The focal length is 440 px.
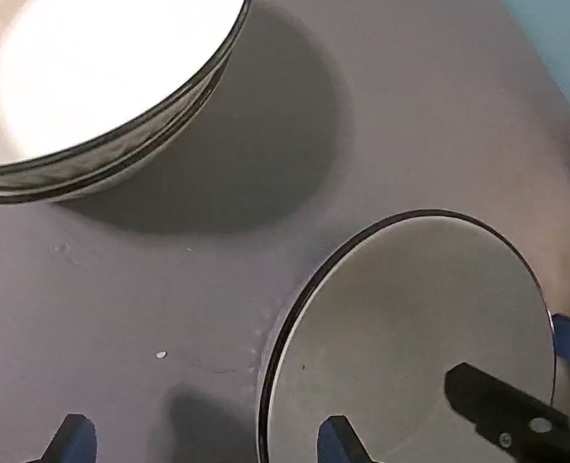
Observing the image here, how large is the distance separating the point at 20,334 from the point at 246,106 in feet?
0.421

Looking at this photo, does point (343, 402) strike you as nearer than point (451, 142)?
Yes

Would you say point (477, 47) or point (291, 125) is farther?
point (477, 47)

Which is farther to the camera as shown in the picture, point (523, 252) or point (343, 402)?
point (523, 252)

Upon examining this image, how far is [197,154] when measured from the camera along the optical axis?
16.7 cm

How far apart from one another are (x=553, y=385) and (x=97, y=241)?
0.183 meters

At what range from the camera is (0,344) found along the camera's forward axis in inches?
5.27

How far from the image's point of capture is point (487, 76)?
22.1cm

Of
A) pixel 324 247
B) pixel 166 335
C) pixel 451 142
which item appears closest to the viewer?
pixel 166 335

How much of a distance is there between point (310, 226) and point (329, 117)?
5.0 centimetres

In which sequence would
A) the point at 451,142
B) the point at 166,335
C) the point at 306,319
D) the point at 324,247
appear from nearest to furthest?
1. the point at 306,319
2. the point at 166,335
3. the point at 324,247
4. the point at 451,142

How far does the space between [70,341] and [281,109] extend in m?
0.127

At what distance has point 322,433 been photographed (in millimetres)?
106

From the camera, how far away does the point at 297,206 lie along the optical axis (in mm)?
176

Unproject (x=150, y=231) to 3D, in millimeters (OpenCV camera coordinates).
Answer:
(-50, -1, 157)

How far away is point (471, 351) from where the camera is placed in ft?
0.511

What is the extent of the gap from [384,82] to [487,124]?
0.215 feet

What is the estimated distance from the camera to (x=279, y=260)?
0.170m

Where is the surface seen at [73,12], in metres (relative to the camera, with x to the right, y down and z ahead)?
(-0.069, -0.081, 0.126)

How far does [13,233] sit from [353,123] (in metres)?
0.149

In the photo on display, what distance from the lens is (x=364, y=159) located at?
188 millimetres

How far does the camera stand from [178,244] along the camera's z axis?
0.160 metres

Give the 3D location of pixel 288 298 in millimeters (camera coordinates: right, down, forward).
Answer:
(1, 26, 169)
